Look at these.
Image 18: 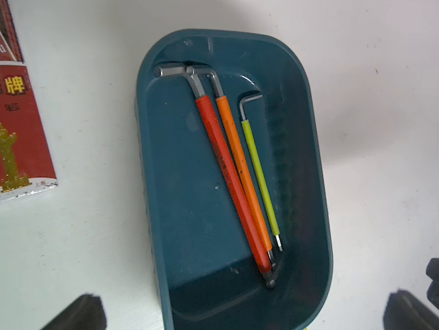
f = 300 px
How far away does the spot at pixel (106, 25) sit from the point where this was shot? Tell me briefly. About 0.263 meters.
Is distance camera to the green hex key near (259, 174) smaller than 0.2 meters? no
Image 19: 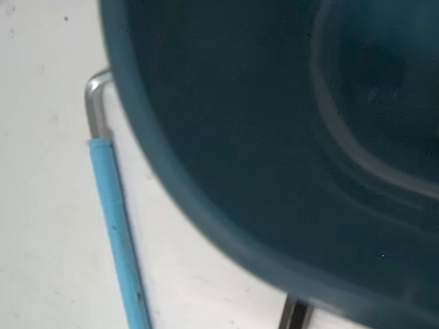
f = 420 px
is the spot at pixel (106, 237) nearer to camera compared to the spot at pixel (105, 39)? no
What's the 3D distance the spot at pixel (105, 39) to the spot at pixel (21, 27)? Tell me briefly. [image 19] Around 0.135 meters, point to point.
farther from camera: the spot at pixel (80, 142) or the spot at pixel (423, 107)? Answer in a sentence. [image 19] The spot at pixel (80, 142) is deeper.
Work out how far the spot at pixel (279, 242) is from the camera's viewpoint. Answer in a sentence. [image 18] Its depth is about 0.332 meters.
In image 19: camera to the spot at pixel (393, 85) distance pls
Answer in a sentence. That's 0.115 meters.
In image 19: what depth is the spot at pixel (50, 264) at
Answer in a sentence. The depth is 0.201 meters.
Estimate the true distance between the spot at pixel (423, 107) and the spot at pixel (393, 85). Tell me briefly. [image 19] 0.011 meters or so.
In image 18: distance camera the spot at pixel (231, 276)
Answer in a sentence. I'd estimate 0.308 meters.
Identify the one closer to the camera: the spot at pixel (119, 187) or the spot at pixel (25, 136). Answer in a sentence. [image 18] The spot at pixel (25, 136) sits closer.
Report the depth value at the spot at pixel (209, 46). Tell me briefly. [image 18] Somewhere near 0.256 meters.
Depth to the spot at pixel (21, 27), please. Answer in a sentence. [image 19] The depth is 0.205 meters.
